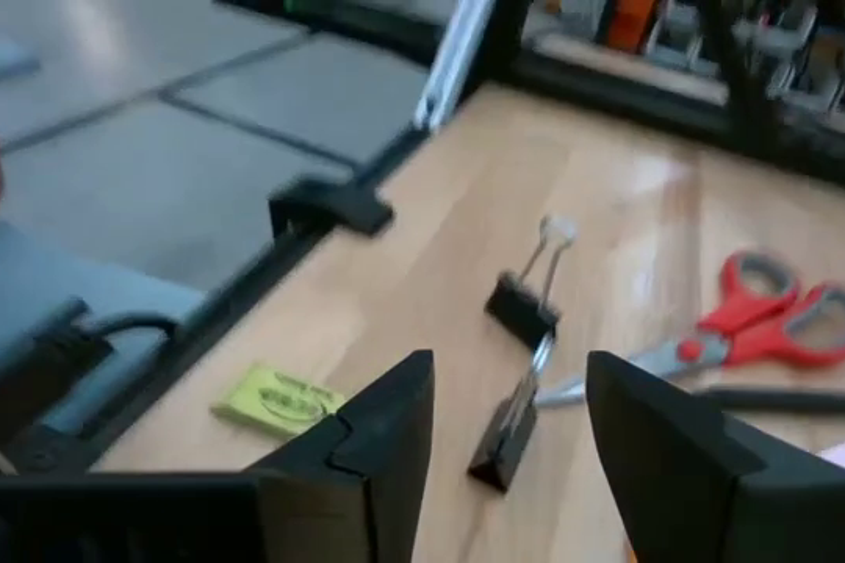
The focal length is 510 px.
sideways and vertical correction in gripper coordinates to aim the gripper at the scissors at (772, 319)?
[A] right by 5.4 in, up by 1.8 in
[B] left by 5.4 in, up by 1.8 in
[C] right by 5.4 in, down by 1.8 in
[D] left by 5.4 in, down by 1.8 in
[C]

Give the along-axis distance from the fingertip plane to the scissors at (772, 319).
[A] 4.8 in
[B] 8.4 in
[A]

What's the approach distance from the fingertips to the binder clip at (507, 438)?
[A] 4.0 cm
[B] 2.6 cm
[A]

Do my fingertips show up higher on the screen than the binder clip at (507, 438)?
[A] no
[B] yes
[B]

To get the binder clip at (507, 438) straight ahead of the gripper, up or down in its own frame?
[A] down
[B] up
[A]

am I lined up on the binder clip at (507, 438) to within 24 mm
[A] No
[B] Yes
[A]

